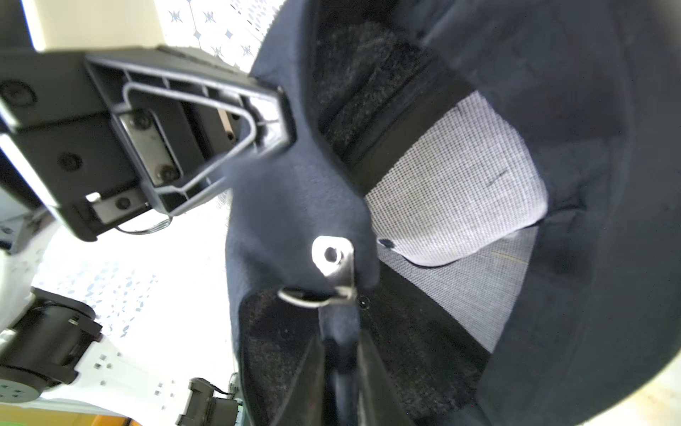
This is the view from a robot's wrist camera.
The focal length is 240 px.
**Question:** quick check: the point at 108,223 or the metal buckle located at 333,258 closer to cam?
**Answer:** The metal buckle located at 333,258.

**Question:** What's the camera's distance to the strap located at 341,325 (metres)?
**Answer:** Approx. 0.078 metres.

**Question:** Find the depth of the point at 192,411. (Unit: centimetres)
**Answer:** Approx. 44.4 centimetres.

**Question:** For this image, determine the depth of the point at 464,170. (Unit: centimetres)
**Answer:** Approx. 9.8 centimetres.

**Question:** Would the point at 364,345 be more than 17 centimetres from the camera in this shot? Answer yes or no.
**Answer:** No.

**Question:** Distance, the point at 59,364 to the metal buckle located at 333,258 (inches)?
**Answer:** Approx. 17.4 inches.

